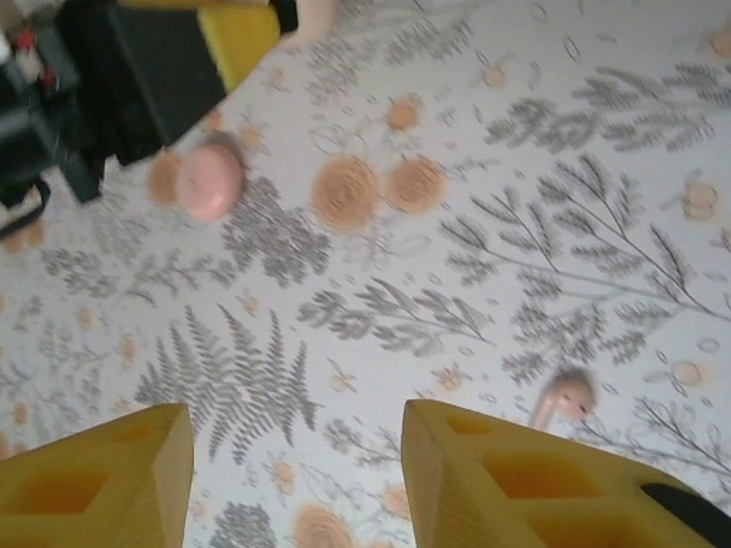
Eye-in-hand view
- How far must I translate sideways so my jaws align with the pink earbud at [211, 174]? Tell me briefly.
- 0.048 meters to the left or so.
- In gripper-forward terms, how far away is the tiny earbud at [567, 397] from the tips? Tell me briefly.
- 0.110 meters or so.
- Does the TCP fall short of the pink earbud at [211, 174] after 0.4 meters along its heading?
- nope
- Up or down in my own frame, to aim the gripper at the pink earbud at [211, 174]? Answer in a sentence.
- In the end effector's frame, the vertical direction toward the pink earbud at [211, 174] is down.
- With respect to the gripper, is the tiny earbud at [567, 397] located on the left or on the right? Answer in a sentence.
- For the tiny earbud at [567, 397], it's right.
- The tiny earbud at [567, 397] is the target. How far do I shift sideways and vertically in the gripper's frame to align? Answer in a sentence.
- Move 0.118 meters to the right and 0.098 meters down.
